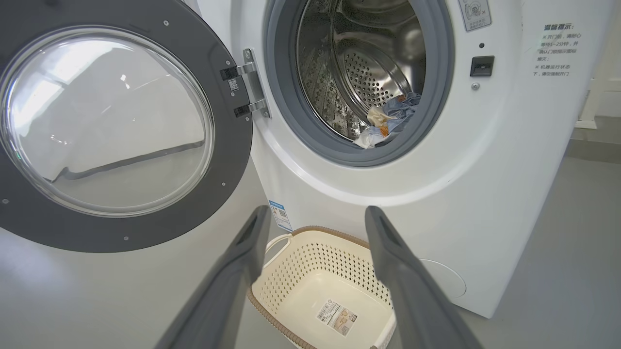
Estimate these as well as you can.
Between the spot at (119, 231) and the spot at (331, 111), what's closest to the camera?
The spot at (119, 231)
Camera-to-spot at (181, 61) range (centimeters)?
38.7 centimeters
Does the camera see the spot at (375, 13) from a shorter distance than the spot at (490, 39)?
No
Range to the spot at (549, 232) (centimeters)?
57.8 centimeters
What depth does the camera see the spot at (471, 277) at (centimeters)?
40.0 centimeters
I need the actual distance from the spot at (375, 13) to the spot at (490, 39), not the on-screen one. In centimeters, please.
41.7 centimeters
